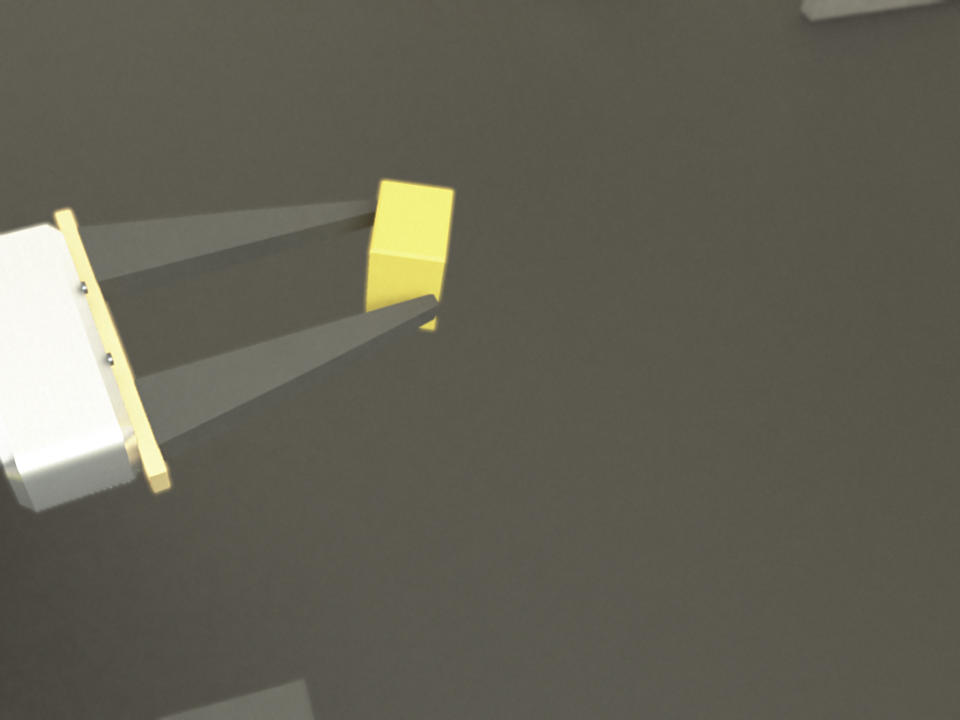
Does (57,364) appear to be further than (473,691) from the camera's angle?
No

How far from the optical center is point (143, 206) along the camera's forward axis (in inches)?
85.38

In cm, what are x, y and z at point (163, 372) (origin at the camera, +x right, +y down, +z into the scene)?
(-11.2, 0.4, 38.0)

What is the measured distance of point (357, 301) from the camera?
2.00 meters

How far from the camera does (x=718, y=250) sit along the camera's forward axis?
84.39 inches

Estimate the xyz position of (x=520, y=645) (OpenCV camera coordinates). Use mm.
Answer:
(58, 408, 1535)

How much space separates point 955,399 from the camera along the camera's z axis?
1893mm

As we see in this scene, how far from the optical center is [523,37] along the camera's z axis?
267.0 cm

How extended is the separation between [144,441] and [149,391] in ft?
0.07

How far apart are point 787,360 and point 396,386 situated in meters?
0.71

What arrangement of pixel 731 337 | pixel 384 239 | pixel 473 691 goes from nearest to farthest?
1. pixel 384 239
2. pixel 473 691
3. pixel 731 337

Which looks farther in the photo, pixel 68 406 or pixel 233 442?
pixel 233 442

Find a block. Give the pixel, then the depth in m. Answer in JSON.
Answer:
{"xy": [408, 244], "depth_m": 0.408}

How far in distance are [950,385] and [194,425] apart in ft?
5.93

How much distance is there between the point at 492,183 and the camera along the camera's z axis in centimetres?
226.4

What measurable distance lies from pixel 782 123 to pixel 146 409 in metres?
2.31

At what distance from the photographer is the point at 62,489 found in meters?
0.36

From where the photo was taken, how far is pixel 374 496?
1703 mm
